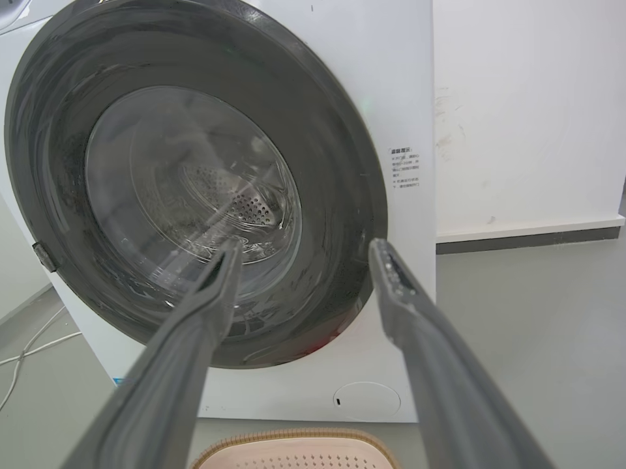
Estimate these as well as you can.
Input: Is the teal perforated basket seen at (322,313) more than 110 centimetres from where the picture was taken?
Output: Can't see any teal perforated basket.
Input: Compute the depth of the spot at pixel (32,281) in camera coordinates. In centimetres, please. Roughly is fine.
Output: 123 centimetres.
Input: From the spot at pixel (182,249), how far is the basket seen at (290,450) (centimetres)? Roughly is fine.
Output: 36 centimetres.
